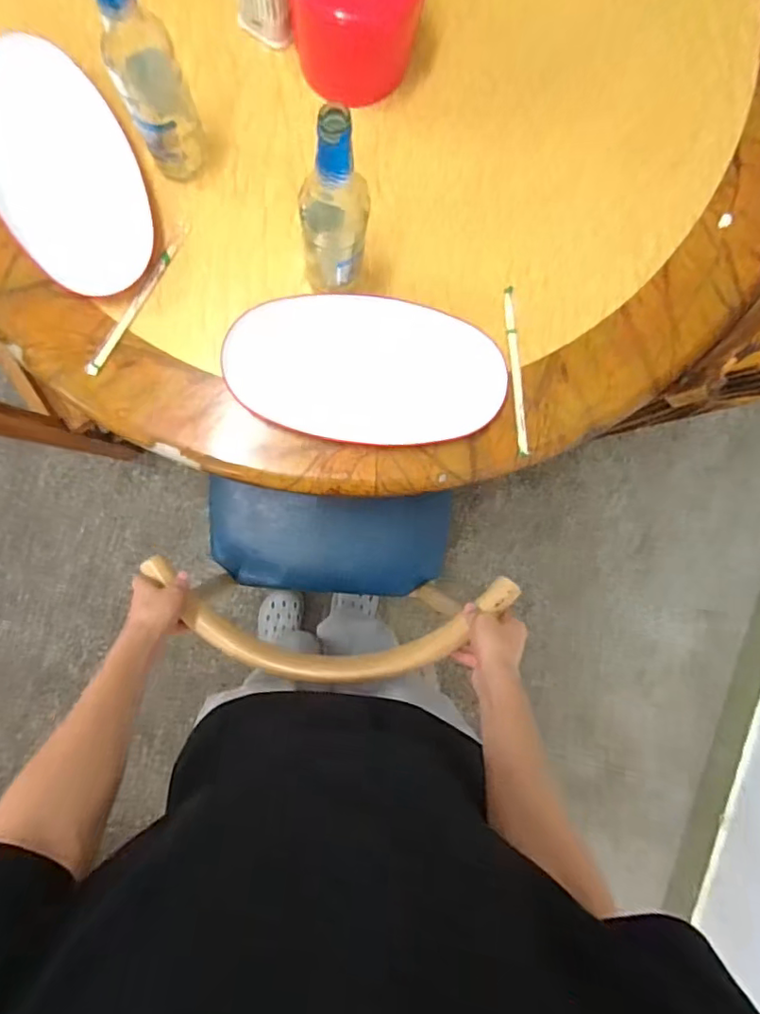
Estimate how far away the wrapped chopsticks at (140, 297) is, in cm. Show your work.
Opposite edges: (183, 236), (89, 375)
Physical size ≈ 21.4 cm
Apparent size = √((183 - 89)² + (375 - 236)²) = 168 px
Focal length ≈ 560 px
Distance from the camera = focal length × physical size / apparent size = 560 × 21.4 / 168 = 71.3 cm
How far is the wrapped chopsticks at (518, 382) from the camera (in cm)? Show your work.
Opposite edges: (507, 288), (525, 457)
Physical size ≈ 21.8 cm
Apparent size = √((525 - 507)² + (457 - 288)²) = 170 px
Distance from the camera = focal length × physical size / apparent size = 560 × 21.8 / 170 = 71.8 cm
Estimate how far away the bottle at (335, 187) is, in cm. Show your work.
Opposite edges: (334, 105), (334, 292)
Physical size ≈ 19.2 cm
Apparent size = 292 - 105 = 187 px
Distance from the camera = focal length × physical size / apparent size = 560 × 19.2 / 187 = 57.5 cm
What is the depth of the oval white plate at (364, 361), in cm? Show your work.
Opposite edges: (221, 355), (508, 384)
Physical size ≈ 36.5 cm
Apparent size = √((508 - 221)² + (384 - 355)²) = 288 px
Distance from the camera = focal length × physical size / apparent size = 560 × 36.5 / 288 = 71.0 cm
